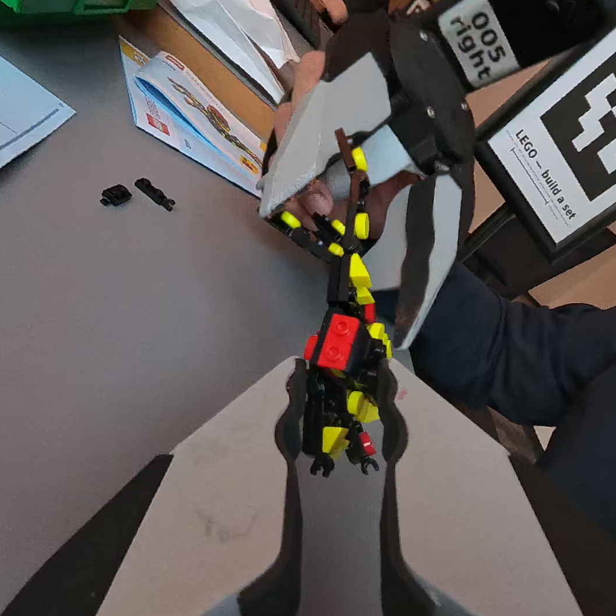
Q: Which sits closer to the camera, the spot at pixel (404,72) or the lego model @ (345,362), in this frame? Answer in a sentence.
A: Between the spot at pixel (404,72) and the lego model @ (345,362), the one that comes first in depth is the lego model @ (345,362).
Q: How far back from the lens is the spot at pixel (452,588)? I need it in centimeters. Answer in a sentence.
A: The depth of the spot at pixel (452,588) is 5.9 cm.
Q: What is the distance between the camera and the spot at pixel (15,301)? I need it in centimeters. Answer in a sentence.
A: The spot at pixel (15,301) is at a depth of 18.0 cm.
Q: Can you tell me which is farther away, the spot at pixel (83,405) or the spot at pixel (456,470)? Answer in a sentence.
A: Between the spot at pixel (83,405) and the spot at pixel (456,470), the one lying at greater depth is the spot at pixel (83,405).
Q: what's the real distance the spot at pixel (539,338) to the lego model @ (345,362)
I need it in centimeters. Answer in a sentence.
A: The straight-line distance between the spot at pixel (539,338) and the lego model @ (345,362) is 37.1 cm.
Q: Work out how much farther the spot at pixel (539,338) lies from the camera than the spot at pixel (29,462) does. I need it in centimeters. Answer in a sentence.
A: Along the optical axis, the spot at pixel (539,338) lies beyond the spot at pixel (29,462) by 29.5 cm.
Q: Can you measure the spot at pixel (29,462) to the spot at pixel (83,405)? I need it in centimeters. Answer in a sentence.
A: The distance from the spot at pixel (29,462) to the spot at pixel (83,405) is 2.8 cm.
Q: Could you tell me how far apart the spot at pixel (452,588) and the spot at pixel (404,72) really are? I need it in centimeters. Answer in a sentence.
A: The real-world distance between the spot at pixel (452,588) and the spot at pixel (404,72) is approximately 23.5 cm.
